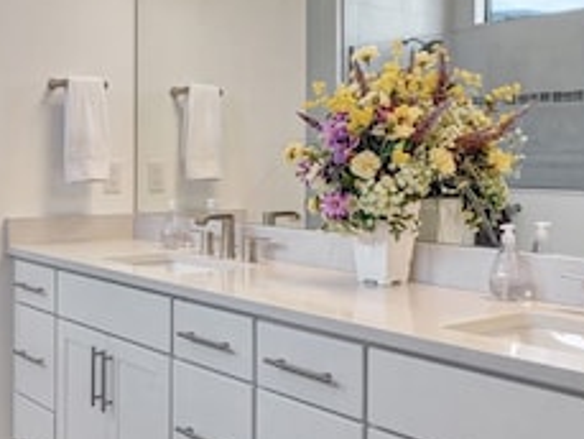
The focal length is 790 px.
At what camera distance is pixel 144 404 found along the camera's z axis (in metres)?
2.00

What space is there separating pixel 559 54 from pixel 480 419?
0.89m

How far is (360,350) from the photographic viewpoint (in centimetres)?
153

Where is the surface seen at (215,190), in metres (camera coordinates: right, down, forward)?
(-0.26, -0.10, 2.64)

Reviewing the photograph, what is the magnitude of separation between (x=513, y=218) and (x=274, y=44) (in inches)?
35.2

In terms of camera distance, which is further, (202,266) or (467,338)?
(202,266)

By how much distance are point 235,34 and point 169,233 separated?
0.69 m

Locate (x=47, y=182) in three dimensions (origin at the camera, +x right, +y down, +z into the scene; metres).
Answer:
(-0.83, -0.12, 2.58)

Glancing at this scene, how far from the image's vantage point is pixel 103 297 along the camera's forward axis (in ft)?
6.92

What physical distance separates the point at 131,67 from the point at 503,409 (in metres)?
1.89

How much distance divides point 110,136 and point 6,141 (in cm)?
39

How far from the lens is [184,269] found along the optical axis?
7.82ft

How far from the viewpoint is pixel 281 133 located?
7.91ft

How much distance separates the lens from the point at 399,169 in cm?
193

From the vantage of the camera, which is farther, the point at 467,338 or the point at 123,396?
the point at 123,396

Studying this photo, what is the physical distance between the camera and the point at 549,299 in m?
1.87

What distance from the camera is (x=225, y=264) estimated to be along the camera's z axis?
2.41 metres

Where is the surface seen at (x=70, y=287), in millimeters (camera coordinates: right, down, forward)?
(-644, 201, 2237)

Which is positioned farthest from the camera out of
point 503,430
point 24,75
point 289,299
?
point 24,75

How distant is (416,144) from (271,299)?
53 cm

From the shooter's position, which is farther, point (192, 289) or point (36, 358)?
point (36, 358)

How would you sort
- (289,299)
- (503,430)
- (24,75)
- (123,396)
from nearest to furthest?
1. (503,430)
2. (289,299)
3. (123,396)
4. (24,75)

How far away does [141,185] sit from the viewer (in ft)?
9.27
